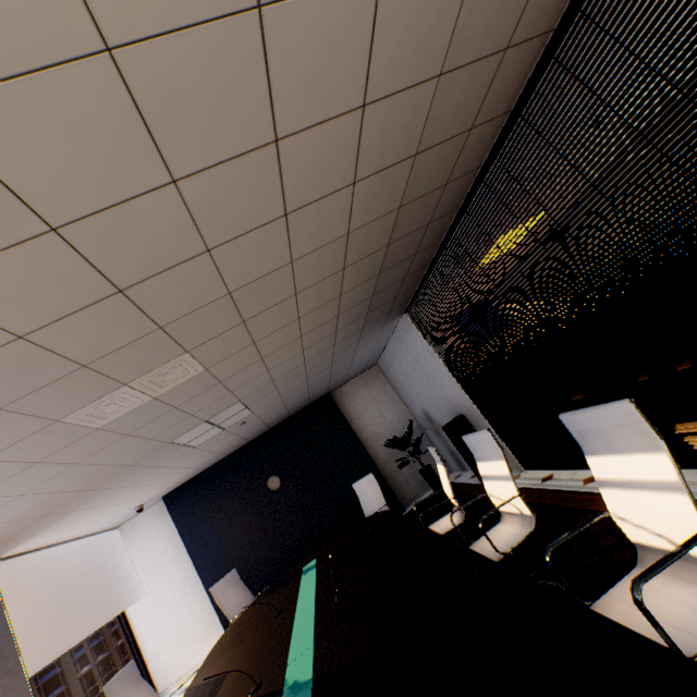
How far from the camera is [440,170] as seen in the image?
270cm

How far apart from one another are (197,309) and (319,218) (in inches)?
40.9

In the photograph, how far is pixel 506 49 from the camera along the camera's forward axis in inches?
79.0

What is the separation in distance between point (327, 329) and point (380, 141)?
2502 mm

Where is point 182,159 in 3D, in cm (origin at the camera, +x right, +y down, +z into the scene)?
(-69, -79, 145)

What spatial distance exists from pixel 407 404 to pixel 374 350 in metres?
1.92

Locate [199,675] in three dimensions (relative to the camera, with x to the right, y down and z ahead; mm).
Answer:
(-1378, 3034, 3230)

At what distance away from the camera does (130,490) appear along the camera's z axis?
208 inches

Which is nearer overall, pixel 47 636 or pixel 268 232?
pixel 268 232

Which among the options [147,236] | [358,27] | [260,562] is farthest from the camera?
[260,562]

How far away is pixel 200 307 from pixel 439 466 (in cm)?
306

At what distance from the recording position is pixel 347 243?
282cm

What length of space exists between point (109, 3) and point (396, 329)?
5.72 m

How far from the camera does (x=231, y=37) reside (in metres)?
1.19

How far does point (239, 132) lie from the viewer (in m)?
1.49

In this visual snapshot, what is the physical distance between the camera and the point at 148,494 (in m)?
6.23

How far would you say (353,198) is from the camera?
236 centimetres

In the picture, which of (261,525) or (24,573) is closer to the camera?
(261,525)

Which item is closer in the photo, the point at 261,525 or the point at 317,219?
the point at 317,219

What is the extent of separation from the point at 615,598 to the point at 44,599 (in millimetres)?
77361

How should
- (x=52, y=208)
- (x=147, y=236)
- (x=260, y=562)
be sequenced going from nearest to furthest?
(x=52, y=208) → (x=147, y=236) → (x=260, y=562)

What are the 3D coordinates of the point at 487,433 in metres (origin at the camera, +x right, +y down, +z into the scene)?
(1.13, 0.70, 2.84)

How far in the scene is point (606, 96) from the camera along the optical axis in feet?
6.81
